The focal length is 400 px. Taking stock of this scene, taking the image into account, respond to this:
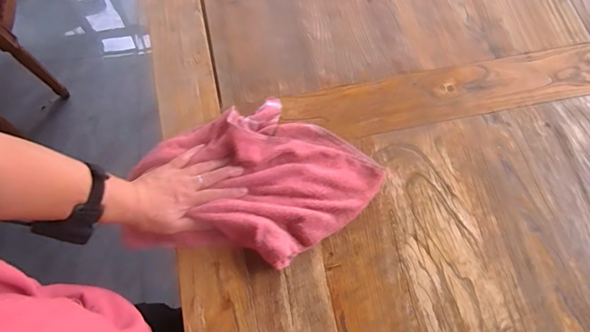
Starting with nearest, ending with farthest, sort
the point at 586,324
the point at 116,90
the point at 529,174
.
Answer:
the point at 586,324
the point at 529,174
the point at 116,90

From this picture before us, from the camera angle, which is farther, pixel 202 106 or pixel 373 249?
pixel 202 106

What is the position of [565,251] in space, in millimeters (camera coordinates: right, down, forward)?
(442, 139, 656)

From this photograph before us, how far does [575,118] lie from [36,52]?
186.6 centimetres

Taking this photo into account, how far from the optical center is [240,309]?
1.991 ft

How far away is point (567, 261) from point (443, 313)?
22.7cm

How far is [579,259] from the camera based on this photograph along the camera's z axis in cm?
65.1

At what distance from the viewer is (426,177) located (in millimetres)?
691

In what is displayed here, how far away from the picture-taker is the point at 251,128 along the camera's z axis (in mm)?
684

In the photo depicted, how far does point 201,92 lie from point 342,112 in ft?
0.854

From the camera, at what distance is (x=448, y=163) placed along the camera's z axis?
700mm

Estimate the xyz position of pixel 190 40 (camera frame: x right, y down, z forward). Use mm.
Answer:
(-200, -240, 768)

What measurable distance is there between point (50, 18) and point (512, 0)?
1.721 meters

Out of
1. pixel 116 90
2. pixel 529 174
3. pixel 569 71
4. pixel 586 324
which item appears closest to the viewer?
pixel 586 324

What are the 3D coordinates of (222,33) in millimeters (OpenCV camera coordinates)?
(-140, -256, 777)

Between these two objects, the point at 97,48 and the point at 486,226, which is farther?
the point at 97,48

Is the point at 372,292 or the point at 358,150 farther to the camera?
the point at 358,150

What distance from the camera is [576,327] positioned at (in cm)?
61.7

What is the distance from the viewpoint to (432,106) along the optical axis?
0.736 meters

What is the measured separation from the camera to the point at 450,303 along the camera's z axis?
2.040ft

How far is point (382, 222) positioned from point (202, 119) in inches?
14.25

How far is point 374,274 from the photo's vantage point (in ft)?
2.076

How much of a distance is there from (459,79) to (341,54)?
22.9 cm
